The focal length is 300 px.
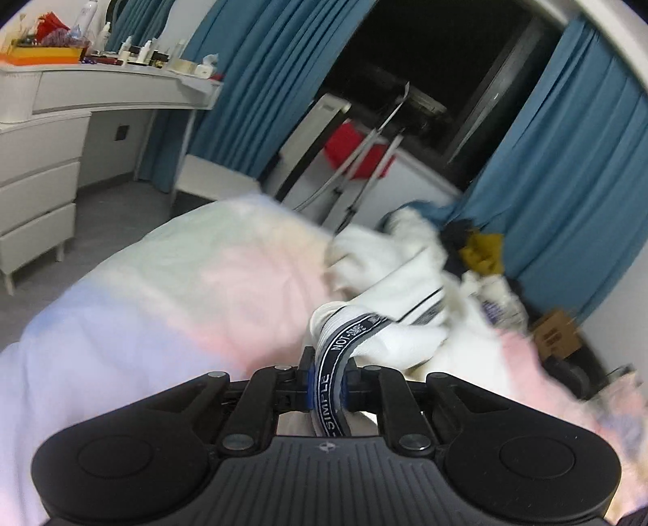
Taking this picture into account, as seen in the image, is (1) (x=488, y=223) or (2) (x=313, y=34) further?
(1) (x=488, y=223)

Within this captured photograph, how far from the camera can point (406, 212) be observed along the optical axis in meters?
1.354

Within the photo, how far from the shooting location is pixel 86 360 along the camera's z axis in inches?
7.79

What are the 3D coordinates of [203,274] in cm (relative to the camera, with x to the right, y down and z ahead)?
(-16.7, -0.6, 37.4)

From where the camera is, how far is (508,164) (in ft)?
4.189

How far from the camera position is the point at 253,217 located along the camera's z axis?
0.528 metres

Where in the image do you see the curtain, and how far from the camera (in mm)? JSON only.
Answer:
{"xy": [575, 170], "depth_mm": 1210}

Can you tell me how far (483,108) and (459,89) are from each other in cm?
17.8

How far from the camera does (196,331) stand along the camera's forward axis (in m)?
0.298

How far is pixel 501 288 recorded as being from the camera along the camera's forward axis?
3.779 ft

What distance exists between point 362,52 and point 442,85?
1.610 feet

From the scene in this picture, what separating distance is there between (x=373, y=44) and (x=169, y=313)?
1.751 m

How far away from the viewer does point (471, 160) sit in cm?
153.6

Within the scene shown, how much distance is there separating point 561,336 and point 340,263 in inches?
65.39

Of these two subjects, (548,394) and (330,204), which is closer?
(548,394)

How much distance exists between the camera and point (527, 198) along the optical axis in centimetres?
138.0

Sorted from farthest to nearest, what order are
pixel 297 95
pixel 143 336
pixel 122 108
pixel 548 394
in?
pixel 297 95 → pixel 122 108 → pixel 548 394 → pixel 143 336

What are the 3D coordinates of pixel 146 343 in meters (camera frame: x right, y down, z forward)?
(-0.179, 0.062, 0.251)

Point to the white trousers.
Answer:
(398, 283)
